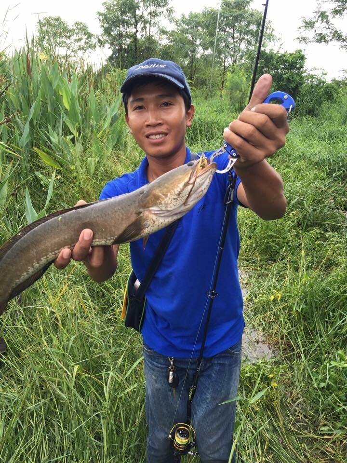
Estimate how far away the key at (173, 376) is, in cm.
166.9
